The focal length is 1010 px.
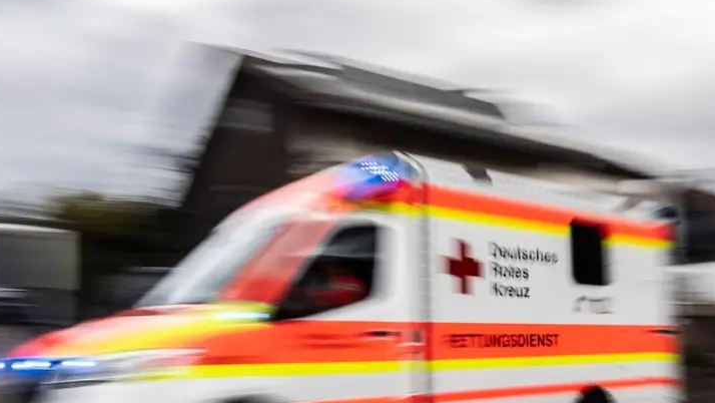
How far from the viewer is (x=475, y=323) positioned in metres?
8.11

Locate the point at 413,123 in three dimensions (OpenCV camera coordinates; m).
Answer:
(1.14, -1.56, 20.53)

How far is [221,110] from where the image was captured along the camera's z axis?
82.5 ft

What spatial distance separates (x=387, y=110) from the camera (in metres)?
20.3

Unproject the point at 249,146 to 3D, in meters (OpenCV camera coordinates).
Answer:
(-2.38, -1.20, 22.68)

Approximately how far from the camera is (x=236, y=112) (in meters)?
24.6

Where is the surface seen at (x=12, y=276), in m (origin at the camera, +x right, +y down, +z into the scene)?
(-8.17, 1.79, 24.20)

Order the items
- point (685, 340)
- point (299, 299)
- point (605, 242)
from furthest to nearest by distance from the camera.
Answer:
point (685, 340)
point (605, 242)
point (299, 299)

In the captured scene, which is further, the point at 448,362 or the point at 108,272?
the point at 108,272

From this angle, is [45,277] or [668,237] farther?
[45,277]

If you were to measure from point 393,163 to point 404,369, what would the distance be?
1554mm

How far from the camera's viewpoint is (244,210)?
8.25 m

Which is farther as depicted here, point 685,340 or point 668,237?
point 685,340

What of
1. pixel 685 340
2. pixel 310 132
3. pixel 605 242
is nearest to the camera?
pixel 605 242

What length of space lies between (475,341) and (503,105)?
793 inches

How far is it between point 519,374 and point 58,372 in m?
3.87

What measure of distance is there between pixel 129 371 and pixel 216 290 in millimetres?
979

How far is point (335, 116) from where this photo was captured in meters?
19.5

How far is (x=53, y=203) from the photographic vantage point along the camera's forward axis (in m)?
24.3

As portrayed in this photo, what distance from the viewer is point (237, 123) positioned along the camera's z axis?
2439 centimetres

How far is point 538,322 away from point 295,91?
11.4 metres

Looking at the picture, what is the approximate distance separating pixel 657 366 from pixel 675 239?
1551 millimetres

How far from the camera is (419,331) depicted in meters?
7.62
